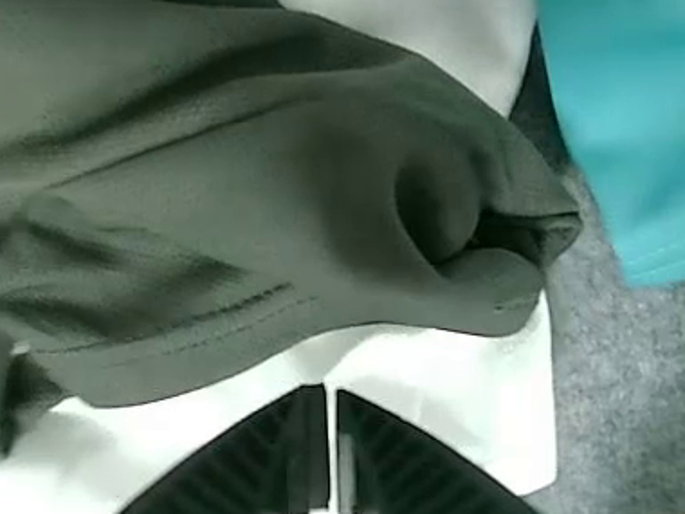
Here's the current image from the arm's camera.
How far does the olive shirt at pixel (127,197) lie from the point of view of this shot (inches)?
Around 6.2 inches.
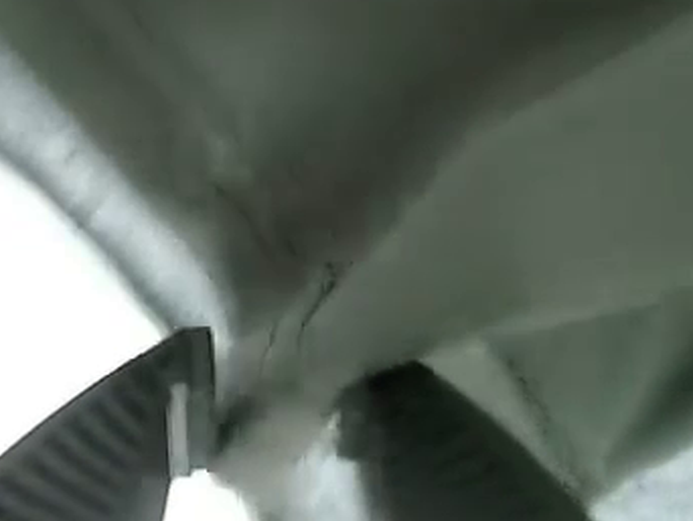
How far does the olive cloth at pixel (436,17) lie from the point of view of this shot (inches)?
Around 5.4 inches.
